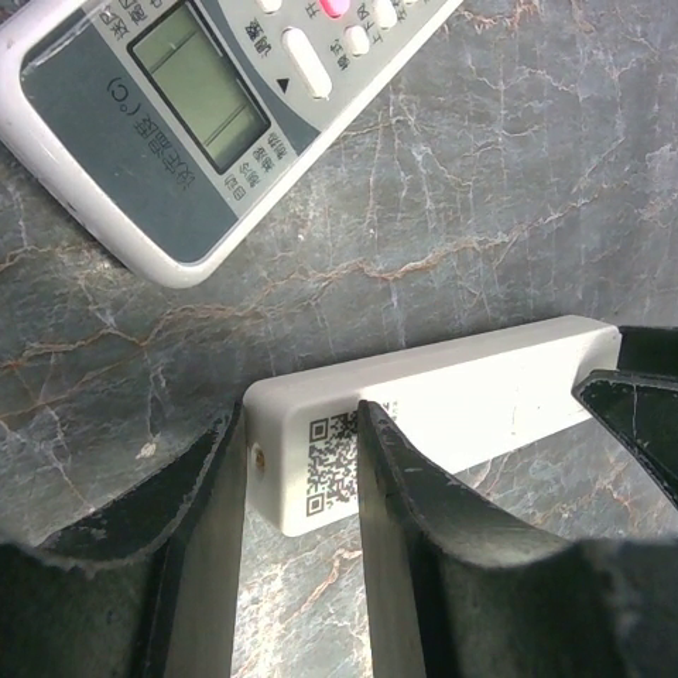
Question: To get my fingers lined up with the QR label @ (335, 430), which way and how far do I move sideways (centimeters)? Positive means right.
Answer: 0.8

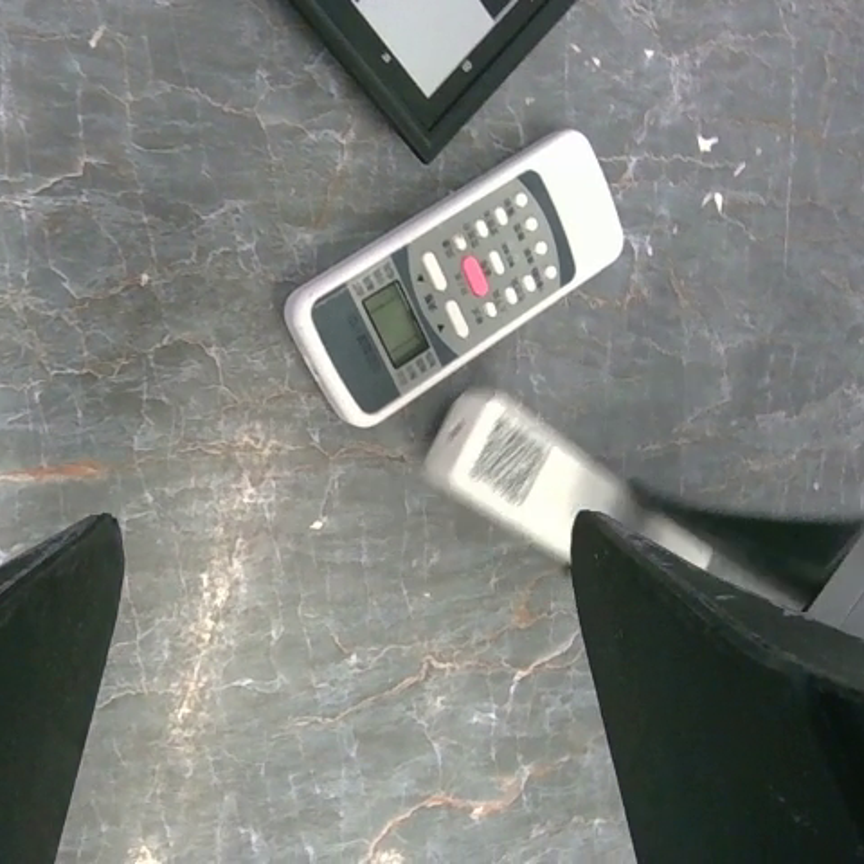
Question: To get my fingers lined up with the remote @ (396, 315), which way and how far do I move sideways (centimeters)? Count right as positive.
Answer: 1.7

